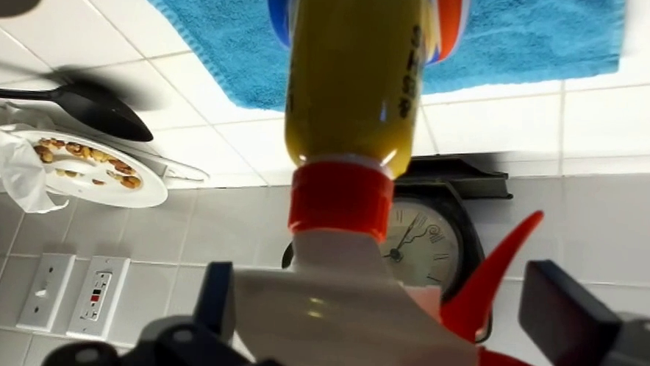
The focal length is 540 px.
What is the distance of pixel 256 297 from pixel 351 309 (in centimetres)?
2.8

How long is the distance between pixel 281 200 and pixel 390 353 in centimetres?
57.6

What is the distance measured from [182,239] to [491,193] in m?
0.417

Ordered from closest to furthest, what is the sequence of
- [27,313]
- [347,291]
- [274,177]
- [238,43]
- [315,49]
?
1. [347,291]
2. [315,49]
3. [238,43]
4. [274,177]
5. [27,313]

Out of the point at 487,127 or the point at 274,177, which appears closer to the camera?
the point at 487,127

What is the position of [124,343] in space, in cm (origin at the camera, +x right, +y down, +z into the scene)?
(-27.6, 22.0, 70.9)

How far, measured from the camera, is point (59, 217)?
34.14 inches

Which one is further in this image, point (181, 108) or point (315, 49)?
point (181, 108)

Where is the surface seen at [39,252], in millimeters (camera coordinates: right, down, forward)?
(-472, 114, 848)

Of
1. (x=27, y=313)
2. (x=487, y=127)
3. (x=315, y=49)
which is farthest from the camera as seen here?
(x=27, y=313)

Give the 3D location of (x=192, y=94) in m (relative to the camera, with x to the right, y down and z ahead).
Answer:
(-0.136, -0.090, 0.547)

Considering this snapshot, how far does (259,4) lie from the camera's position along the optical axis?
0.405 meters

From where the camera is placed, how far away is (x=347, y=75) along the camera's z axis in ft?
0.565

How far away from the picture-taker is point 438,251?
556mm

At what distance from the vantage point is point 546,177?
594mm

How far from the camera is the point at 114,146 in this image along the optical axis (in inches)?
26.66

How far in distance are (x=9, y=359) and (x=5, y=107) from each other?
0.401m

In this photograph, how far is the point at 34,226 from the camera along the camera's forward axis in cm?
88.2

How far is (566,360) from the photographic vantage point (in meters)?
0.139

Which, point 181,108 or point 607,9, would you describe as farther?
point 181,108

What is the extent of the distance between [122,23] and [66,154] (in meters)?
0.296

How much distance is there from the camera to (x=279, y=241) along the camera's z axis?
0.694 metres
